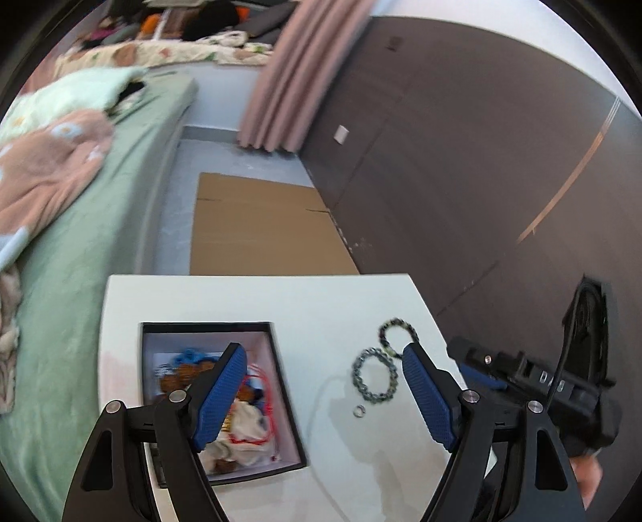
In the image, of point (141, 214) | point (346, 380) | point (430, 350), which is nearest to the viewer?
point (346, 380)

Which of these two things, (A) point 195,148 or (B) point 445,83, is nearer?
(B) point 445,83

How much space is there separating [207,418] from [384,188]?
3.246 feet

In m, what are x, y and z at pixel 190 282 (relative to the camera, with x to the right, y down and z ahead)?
(-0.141, 0.003, 0.237)

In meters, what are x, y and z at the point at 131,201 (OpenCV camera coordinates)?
(-0.310, -0.126, 0.296)

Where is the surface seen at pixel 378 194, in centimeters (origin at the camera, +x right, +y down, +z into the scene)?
(22.6, -34.5, 95.5)

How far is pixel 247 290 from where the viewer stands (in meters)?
0.265

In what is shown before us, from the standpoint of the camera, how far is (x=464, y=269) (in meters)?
0.646

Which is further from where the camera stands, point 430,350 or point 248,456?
point 430,350

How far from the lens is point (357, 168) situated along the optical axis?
1058 mm

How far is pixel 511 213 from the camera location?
0.505 m

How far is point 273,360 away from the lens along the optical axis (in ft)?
0.574

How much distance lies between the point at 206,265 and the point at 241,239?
18.9 cm

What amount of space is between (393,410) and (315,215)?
3.526 feet

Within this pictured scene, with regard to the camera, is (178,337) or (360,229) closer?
(178,337)

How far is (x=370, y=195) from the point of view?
0.994 metres

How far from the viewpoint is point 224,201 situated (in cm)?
100.5

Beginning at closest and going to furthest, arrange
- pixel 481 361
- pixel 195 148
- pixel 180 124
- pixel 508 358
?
pixel 508 358, pixel 481 361, pixel 180 124, pixel 195 148

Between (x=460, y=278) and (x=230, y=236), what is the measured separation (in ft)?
2.675

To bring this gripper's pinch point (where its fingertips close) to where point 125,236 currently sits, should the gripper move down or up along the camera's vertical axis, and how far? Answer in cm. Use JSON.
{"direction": "up", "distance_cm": 9.9}

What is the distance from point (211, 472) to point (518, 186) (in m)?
0.796

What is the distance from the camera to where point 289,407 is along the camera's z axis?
0.156 m

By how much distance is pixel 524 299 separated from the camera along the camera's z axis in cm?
48.3

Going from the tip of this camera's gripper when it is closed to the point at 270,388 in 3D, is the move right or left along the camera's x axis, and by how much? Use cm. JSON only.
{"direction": "left", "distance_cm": 4.1}

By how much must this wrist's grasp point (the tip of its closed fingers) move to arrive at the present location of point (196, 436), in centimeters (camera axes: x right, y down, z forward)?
(-3.9, 1.4, -7.3)

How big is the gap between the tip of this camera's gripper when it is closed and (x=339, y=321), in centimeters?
16.4

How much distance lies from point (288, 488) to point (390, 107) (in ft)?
3.921
